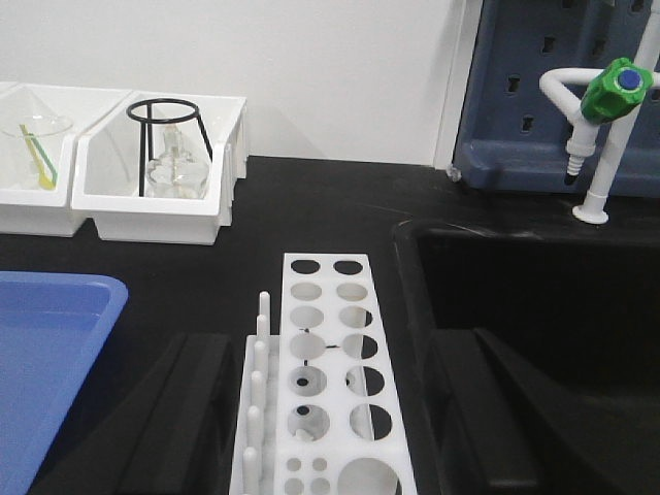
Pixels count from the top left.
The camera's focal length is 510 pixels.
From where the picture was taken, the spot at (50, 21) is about seventy-two centimetres away.
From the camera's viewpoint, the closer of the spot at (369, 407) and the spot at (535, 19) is the spot at (369, 407).
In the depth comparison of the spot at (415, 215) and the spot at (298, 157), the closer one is the spot at (415, 215).
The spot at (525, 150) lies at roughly seventy-five centimetres from the camera.
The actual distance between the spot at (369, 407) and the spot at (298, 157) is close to fifty-eight centimetres.
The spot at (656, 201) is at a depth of seventy-three centimetres.
